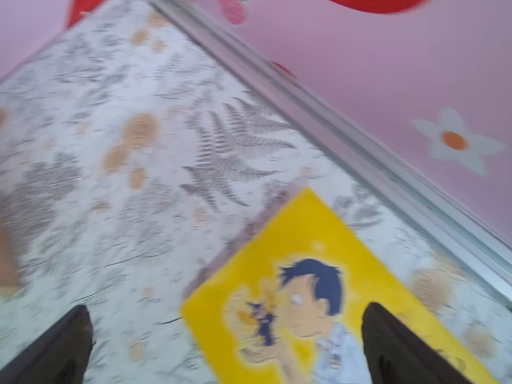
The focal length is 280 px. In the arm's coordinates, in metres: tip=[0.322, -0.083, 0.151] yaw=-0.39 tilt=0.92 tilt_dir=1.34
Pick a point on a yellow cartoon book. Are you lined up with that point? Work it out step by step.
Yellow cartoon book: pixel (271, 316)
Going straight down, the gripper lands at: (260, 311)
Offset right in the image ≈ 0.007 m
Offset up in the image ≈ -0.002 m
Image right, in the arm's axes = (cos(yaw), sin(yaw)) = (cos(-0.39), sin(-0.39)) = (0.925, -0.380)
Image up, in the arm's axes = (-sin(yaw), cos(yaw)) = (0.380, 0.925)
Move = offset right × image right + offset up × image up = 0.007 × (0.925, -0.380) + (-0.002) × (0.380, 0.925) = (0.006, -0.005) m
New position = tip + move = (0.322, -0.083) + (0.006, -0.005) = (0.328, -0.088) m
Distance to move = √(0.006² + (-0.005)²) = 0.008 m
Lined up (within 0.02 m)? 0.008 < 0.02, so yes
